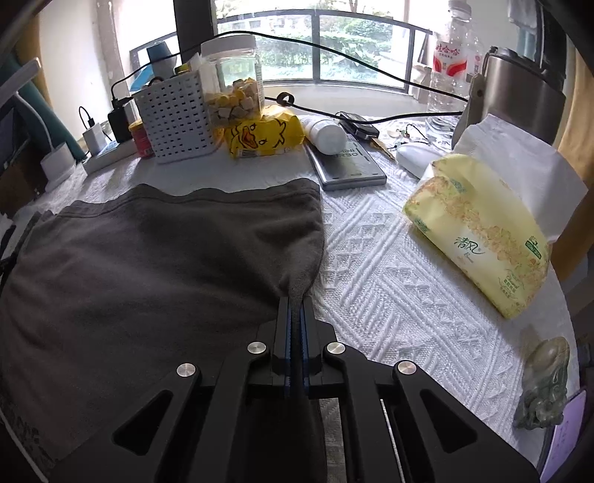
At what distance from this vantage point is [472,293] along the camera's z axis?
0.390 feet

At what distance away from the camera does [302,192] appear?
181 millimetres

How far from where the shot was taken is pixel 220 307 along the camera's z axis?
11.7 cm

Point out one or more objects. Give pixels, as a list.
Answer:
- window-side desk [390, 282]

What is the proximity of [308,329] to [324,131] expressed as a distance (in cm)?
17.6

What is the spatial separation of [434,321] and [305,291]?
0.081 metres

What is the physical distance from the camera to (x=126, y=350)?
9.8cm

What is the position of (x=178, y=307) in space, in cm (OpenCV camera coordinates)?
(-6.6, 3.7, 11.5)

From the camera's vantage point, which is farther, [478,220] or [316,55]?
[316,55]

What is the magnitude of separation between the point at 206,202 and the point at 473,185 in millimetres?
206

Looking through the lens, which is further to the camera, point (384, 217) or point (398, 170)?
point (398, 170)

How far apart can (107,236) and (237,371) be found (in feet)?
0.616

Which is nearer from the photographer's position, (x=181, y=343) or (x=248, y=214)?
(x=181, y=343)

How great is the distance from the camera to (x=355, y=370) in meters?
0.064

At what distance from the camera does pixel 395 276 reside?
0.135 metres

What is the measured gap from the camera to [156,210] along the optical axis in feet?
0.545

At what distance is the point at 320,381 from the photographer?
65 mm

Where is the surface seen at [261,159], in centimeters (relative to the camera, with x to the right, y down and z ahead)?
(-3.6, -9.0, 23.7)
